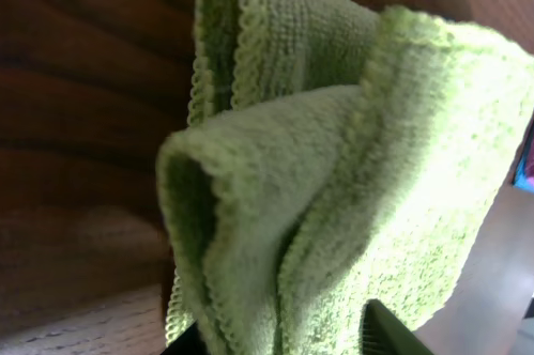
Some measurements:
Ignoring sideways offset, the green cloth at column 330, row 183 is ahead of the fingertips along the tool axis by 8 mm.
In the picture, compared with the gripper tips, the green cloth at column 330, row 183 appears higher.
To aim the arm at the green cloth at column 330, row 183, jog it 9 mm right and 36 mm up.
